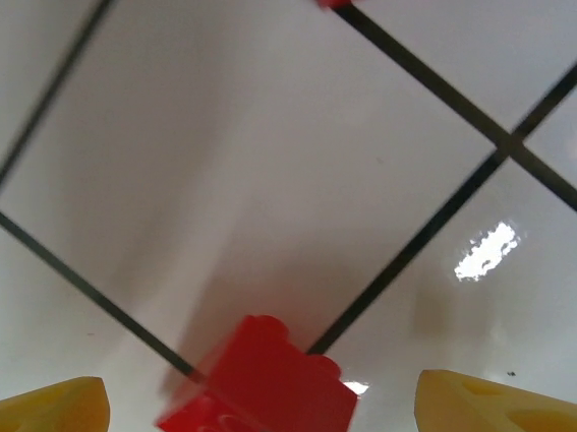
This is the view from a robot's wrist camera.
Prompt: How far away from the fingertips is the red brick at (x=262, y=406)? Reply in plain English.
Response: Close to 0.9 centimeters.

